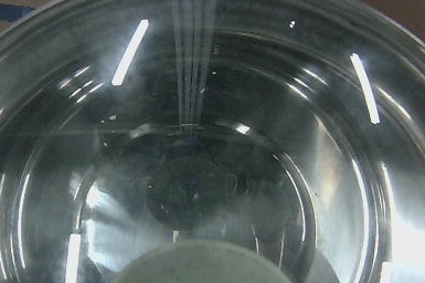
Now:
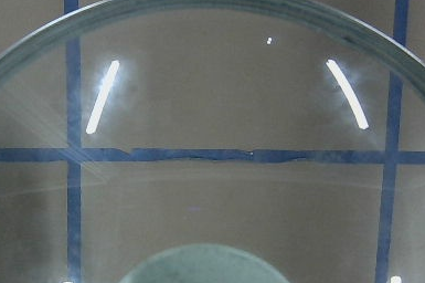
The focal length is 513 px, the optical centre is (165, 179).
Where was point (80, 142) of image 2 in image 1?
out of view
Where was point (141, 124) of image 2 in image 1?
out of view
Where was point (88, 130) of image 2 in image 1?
out of view
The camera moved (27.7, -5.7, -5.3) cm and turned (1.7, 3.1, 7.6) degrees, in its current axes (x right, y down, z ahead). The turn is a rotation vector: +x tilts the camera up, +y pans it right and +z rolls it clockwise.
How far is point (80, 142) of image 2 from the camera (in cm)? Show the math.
Match in image 1: out of view, so can't triangulate
Depth ≈ 36.9 cm
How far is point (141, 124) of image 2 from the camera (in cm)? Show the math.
Match in image 1: out of view, so can't triangulate
Depth ≈ 36.9 cm
